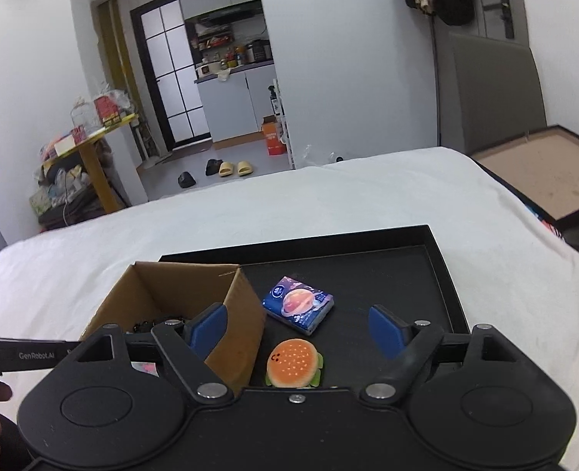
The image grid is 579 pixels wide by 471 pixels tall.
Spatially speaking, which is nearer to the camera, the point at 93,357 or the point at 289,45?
the point at 93,357

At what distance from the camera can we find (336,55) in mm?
1342

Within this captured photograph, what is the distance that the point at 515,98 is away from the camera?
0.61m

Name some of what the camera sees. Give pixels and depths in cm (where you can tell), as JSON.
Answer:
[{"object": "hamburger plush", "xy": [295, 364], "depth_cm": 24.5}, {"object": "cluttered yellow table", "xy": [90, 147]}, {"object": "tray", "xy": [435, 278], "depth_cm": 32.1}, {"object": "box", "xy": [235, 332], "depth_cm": 23.9}, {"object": "blue tissue pack", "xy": [299, 305], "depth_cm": 31.2}]

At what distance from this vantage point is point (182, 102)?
290.2 cm

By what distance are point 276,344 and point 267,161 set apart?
197.1 centimetres

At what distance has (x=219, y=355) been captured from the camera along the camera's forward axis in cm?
20.2

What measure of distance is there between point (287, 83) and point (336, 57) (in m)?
0.32

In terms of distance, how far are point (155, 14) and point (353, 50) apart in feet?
8.51

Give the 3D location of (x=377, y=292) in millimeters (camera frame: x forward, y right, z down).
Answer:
(327, 105, 69)

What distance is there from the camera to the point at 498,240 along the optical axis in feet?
1.14

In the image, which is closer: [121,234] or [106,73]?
[121,234]

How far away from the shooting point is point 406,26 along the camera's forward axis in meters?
1.18

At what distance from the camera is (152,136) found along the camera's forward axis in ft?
9.82

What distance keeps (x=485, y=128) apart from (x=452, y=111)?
0.85 meters

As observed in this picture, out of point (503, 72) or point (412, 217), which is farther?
point (503, 72)

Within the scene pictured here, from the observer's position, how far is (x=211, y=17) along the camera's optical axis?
7.068 ft

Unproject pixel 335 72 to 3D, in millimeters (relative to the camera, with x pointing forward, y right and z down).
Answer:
(1398, 250, -909)
